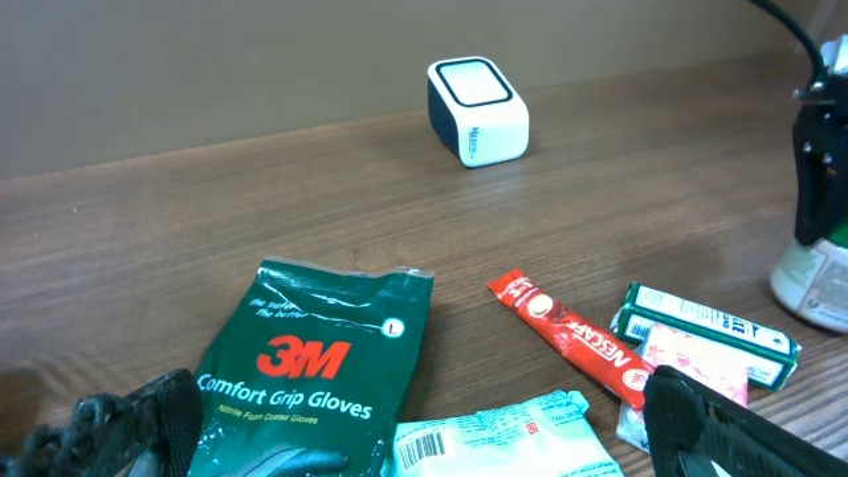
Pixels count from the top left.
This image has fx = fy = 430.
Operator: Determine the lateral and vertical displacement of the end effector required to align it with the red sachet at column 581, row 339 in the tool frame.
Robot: Right by 3.8 in, then down by 4.0 in
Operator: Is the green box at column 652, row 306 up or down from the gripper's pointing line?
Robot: Down
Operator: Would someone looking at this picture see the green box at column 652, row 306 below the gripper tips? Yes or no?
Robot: No
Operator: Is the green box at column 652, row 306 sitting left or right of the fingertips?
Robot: Right
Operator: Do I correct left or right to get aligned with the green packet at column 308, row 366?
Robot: Left
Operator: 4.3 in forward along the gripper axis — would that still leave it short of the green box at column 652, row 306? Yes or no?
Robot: Yes
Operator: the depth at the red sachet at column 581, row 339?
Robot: 10.6 in
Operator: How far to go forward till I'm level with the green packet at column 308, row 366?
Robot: 5.1 in
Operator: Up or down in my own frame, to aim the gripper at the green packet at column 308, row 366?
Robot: Down
